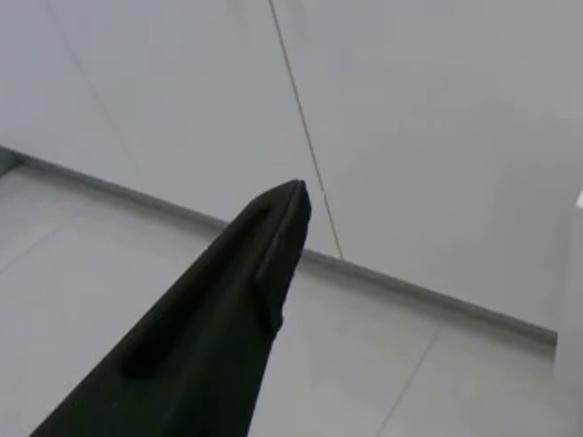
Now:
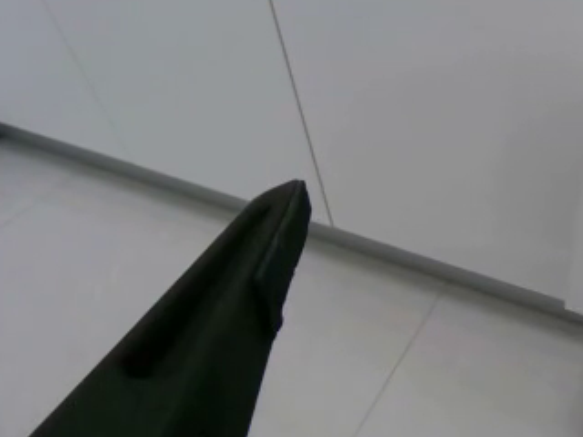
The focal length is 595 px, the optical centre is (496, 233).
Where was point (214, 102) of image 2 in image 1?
[229, 147]
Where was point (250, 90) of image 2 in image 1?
[265, 138]
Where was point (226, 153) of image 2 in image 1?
[240, 192]
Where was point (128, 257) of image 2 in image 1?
[145, 285]
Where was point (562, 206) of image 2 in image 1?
[556, 255]
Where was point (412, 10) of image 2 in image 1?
[418, 79]
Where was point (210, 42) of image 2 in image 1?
[228, 95]
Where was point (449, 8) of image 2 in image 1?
[452, 79]
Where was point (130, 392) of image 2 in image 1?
on the gripper
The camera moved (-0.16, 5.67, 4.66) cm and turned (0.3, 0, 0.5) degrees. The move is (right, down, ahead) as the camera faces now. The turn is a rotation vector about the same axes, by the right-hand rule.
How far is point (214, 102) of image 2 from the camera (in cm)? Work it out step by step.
In image 1: (229, 147)
Lens distortion: small
Corrected for the turn = (229, 147) rotated by (-0.3, 0, -0.5) degrees = (228, 153)
Shift in y = 153 - 102 = 51 px
Pixels from centre = 153 - 233 = -80 px
Depth = (focal length · move down - pixels from centre · move ahead) / shift = (595 · 5.67 - (-80) · 4.66) / 51 = (3373.65 - (-372.8)) / 51 = 3746.45 / 51 = 73.5 cm
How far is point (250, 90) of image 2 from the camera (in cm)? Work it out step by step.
In image 1: (265, 138)
Lens distortion: small
Corrected for the turn = (265, 138) rotated by (-0.3, 0, -0.5) degrees = (264, 143)
Shift in y = 143 - 90 = 53 px
Pixels from centre = 143 - 233 = -90 px
Depth = (focal length · move down - pixels from centre · move ahead) / shift = (595 · 5.67 - (-90) · 4.66) / 53 = (3373.65 - (-419.4)) / 53 = 3793.05 / 53 = 71.6 cm
